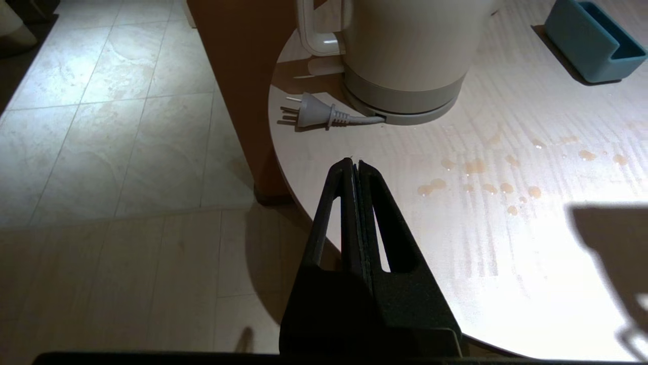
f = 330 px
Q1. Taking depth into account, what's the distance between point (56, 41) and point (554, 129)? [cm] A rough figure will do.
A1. The real-world distance between point (56, 41) and point (554, 129) is approximately 221 cm.

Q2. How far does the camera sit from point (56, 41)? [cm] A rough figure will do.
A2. Point (56, 41) sits 168 cm from the camera.

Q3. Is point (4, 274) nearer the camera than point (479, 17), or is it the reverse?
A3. The nearer to the camera, of point (4, 274) and point (479, 17), is point (479, 17).

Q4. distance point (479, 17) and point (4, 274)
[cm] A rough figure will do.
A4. Measured in 3D, the distance from point (479, 17) to point (4, 274) is 150 cm.

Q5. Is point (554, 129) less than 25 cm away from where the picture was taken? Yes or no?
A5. no

